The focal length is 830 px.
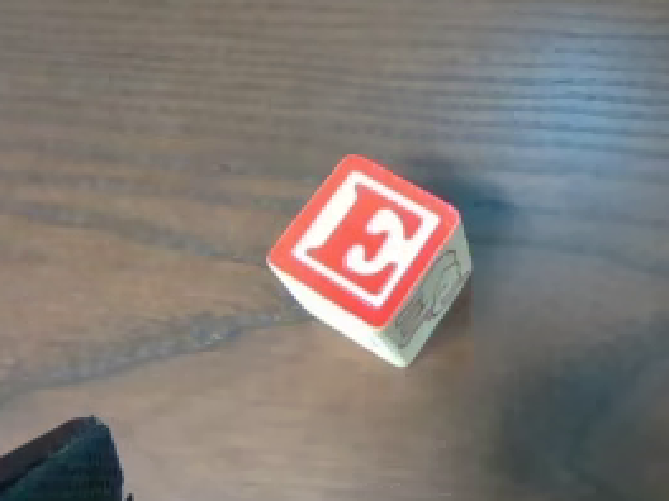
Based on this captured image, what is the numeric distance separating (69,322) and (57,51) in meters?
0.084

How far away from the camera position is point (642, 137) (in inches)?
7.77

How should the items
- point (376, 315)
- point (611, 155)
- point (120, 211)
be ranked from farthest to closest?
point (120, 211)
point (611, 155)
point (376, 315)

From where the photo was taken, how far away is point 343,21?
23.3 centimetres

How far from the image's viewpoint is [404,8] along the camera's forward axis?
0.754ft

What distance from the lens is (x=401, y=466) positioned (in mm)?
182

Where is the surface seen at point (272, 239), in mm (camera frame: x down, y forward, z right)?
(-3, 211, -14)

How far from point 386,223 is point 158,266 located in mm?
69

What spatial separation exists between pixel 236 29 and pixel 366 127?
52mm

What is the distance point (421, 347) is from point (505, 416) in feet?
0.081

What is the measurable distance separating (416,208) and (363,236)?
0.040 feet

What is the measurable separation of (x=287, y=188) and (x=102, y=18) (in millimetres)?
84

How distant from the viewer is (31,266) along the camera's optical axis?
224 mm

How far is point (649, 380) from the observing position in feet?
0.574

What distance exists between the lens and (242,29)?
0.240 metres

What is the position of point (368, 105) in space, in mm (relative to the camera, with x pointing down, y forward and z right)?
(-39, 220, 9)

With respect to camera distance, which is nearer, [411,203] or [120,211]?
[411,203]

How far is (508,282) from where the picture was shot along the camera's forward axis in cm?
19.2

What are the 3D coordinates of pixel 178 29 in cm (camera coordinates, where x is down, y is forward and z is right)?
(-6.4, 24.4, -4.3)

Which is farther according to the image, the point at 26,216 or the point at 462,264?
the point at 26,216

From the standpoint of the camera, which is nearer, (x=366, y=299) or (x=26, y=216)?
(x=366, y=299)

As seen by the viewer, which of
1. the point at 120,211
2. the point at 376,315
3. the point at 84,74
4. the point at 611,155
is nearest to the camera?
the point at 376,315

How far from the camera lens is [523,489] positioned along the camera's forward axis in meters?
0.174
